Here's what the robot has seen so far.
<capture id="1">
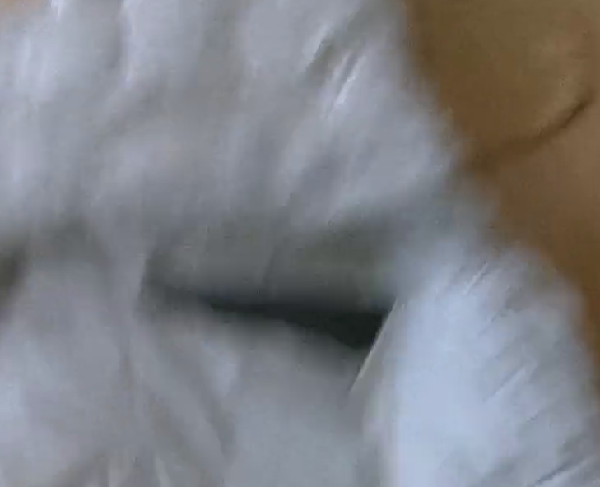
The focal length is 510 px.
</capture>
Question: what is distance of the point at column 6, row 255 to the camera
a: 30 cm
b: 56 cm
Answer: a

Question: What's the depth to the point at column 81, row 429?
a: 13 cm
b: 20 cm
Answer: b

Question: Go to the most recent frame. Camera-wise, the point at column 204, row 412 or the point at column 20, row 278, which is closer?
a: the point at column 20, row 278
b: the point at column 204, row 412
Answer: b

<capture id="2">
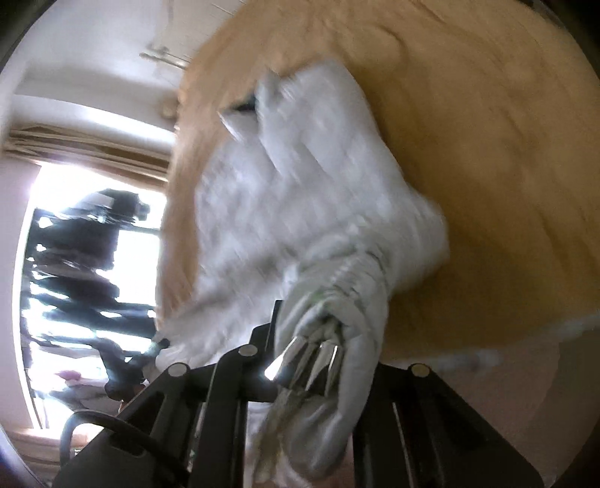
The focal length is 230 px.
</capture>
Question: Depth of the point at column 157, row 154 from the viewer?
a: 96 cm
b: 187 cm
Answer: b

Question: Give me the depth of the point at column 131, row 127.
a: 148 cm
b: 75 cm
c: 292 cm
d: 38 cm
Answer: a

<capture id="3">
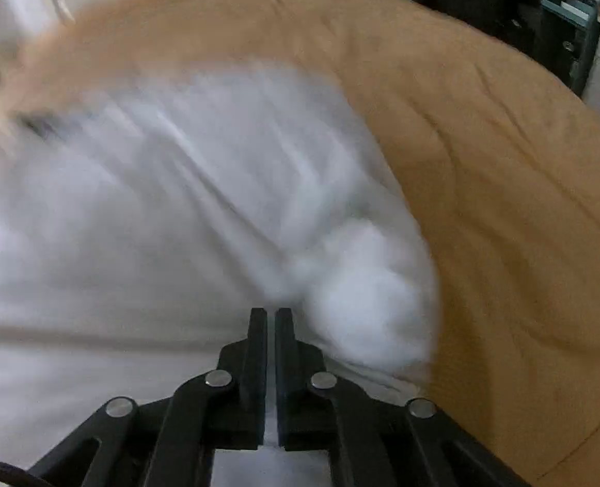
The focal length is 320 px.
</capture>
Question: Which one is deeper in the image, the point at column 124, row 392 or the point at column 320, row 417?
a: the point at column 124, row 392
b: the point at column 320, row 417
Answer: a

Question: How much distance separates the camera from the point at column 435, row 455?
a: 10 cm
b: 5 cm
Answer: b

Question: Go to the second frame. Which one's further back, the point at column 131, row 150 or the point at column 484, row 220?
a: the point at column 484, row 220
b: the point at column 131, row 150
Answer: b

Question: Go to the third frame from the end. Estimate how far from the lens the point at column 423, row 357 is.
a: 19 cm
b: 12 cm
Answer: a

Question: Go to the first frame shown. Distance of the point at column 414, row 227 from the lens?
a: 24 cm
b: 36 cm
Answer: a

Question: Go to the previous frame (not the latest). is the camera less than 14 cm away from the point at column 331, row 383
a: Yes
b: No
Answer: a

